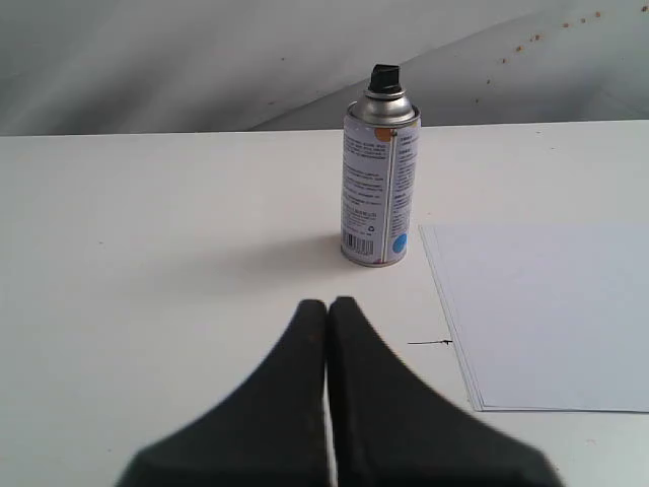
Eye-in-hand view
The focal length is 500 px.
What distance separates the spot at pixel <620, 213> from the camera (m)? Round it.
0.50
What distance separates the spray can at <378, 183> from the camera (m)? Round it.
0.38
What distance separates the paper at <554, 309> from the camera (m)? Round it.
0.39
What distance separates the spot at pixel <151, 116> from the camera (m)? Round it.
0.75
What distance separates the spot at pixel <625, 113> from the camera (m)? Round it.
0.81
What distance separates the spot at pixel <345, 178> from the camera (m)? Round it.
0.40
